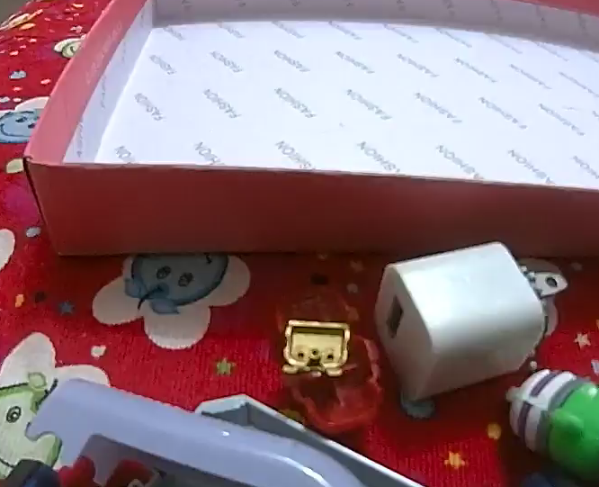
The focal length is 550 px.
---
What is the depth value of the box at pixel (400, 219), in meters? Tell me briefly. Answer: That's 0.132 m.
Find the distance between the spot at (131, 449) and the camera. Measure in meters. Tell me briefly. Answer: Estimated at 0.090 m.
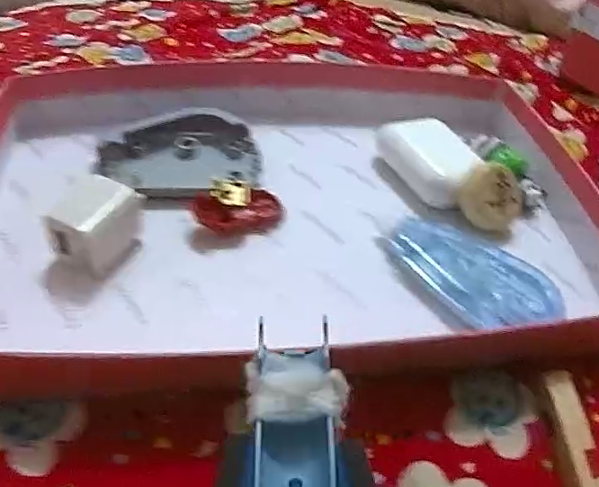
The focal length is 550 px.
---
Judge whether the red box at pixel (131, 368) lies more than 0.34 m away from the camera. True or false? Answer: False
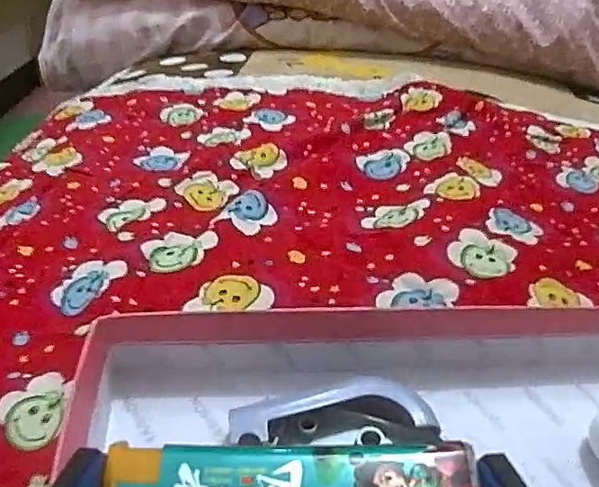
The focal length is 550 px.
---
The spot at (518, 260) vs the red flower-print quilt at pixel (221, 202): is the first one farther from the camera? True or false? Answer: False
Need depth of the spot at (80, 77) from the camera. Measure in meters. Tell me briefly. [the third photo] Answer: It's roughly 0.658 m from the lens.
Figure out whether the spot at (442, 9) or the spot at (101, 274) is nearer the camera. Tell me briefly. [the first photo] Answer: Closer: the spot at (101, 274)
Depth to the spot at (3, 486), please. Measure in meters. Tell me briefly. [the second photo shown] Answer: The depth is 0.139 m.
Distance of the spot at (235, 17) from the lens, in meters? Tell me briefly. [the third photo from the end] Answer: Somewhere near 0.256 m.
